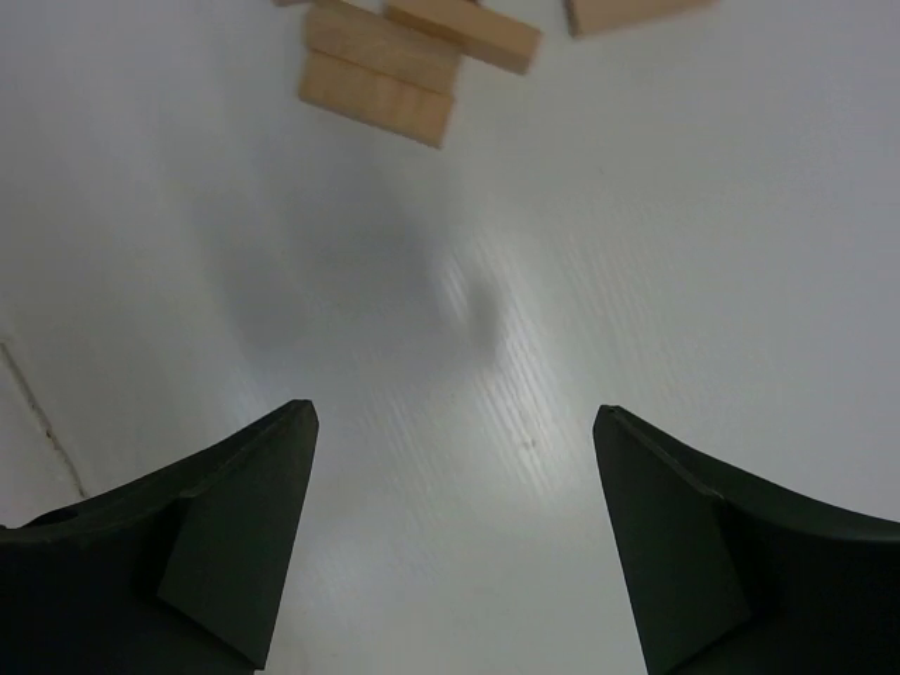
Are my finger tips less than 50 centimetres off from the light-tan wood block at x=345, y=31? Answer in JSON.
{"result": true}

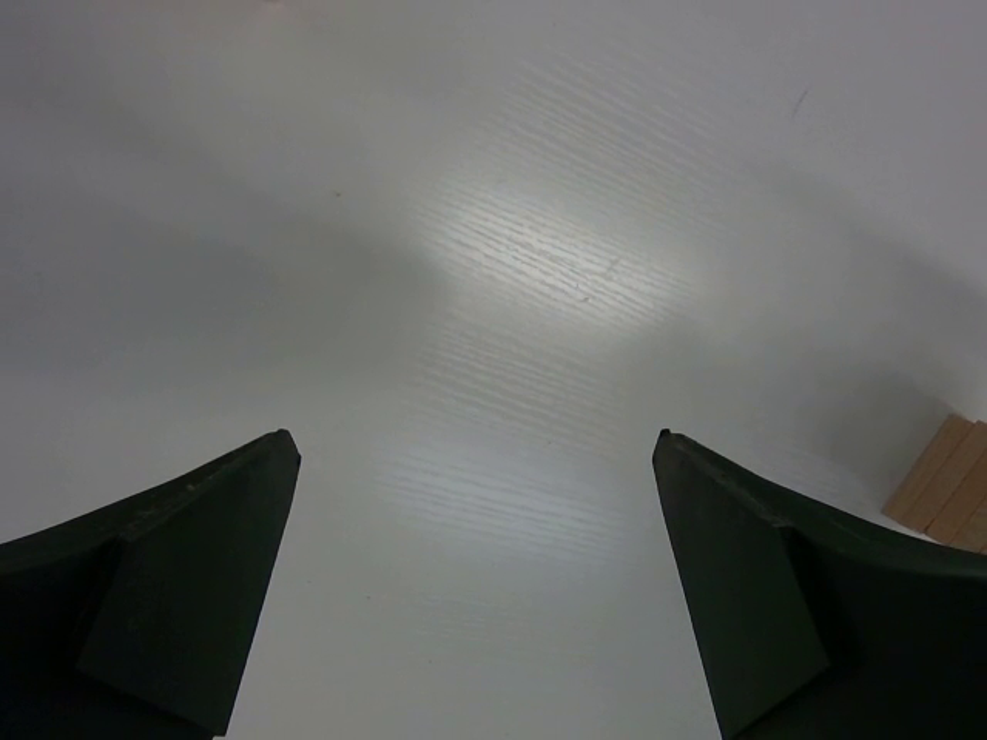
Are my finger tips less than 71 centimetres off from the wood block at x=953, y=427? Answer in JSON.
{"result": true}

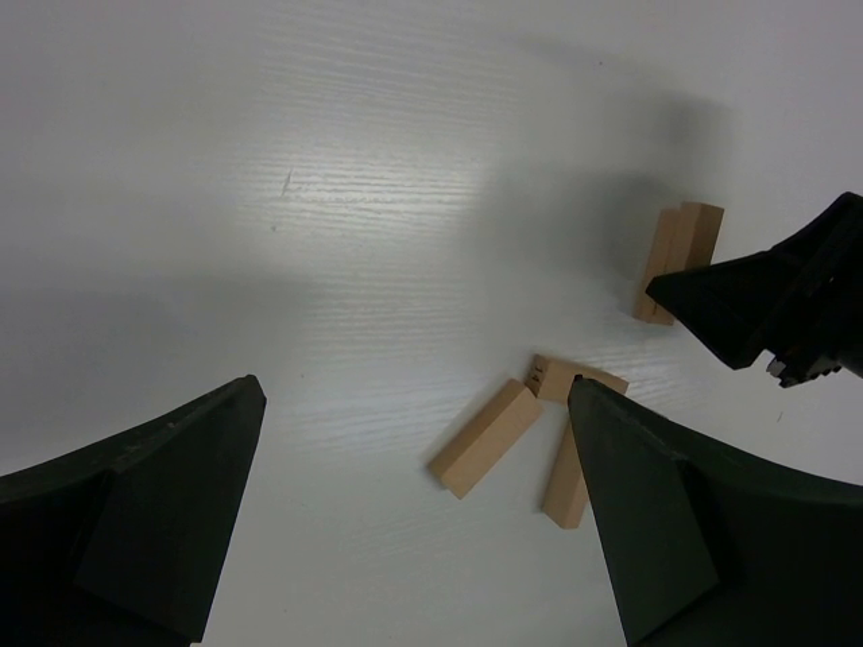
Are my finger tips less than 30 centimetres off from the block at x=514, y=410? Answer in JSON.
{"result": true}

